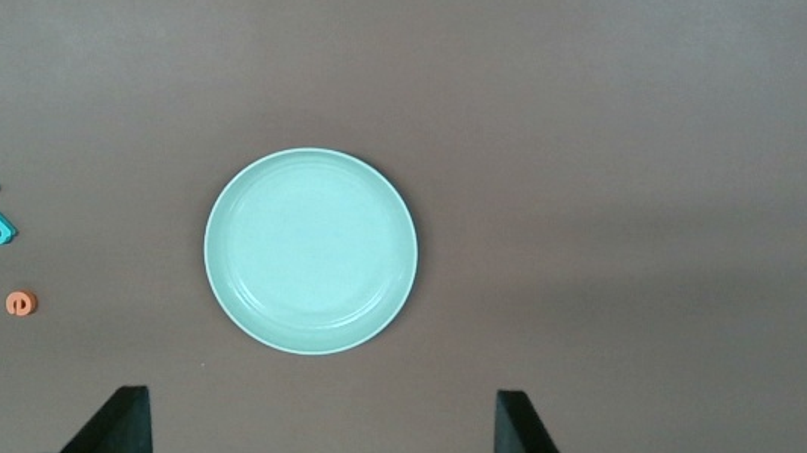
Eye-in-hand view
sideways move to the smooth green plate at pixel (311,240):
Left: 39 mm.
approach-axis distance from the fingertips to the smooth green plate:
398 mm.
